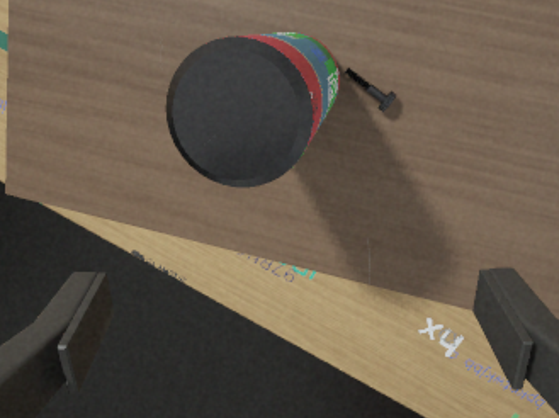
- the bolt at (372, 90)/the can at (250, 104) closer to camera: The can
- pixel (129, 214)/pixel (213, 145) closer to camera: Pixel (213, 145)
- distance from camera to pixel (230, 208): 34 centimeters
- the bolt at (372, 90) to pixel (439, 167) dist: 6 centimeters
- distance from camera to pixel (439, 167): 31 centimeters
- pixel (129, 214) to the can at (250, 104) straight line: 20 centimeters
